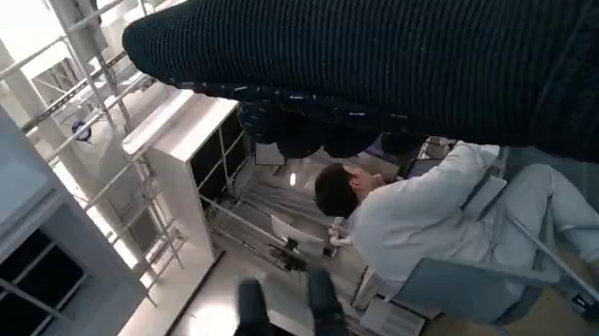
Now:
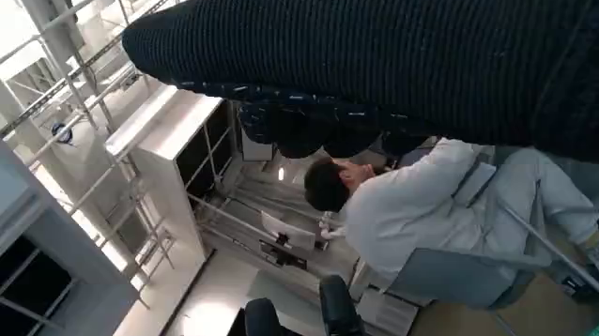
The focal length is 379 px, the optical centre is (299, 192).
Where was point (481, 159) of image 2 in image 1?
[491, 172]
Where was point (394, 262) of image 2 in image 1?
[400, 271]
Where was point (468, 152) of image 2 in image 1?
[478, 165]
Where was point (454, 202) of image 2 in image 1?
[463, 214]
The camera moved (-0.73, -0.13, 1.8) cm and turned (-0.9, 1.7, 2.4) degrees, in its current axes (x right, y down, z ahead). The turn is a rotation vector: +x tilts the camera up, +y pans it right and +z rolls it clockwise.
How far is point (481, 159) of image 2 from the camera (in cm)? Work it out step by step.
In image 1: (491, 172)
Lens distortion: small
Without the rotation = (491, 172) rotated by (0.9, -1.7, -2.4) degrees = (476, 159)
Parallax in x = 476 - 481 = -5 px, too small to triangulate
Depth ~ 131.9 cm
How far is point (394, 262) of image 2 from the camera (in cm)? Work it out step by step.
In image 1: (400, 271)
Lens distortion: small
Without the rotation = (400, 271) rotated by (0.9, -1.7, -2.4) degrees = (391, 260)
Parallax in x = 391 - 394 = -3 px, too small to triangulate
Depth ~ 132.3 cm
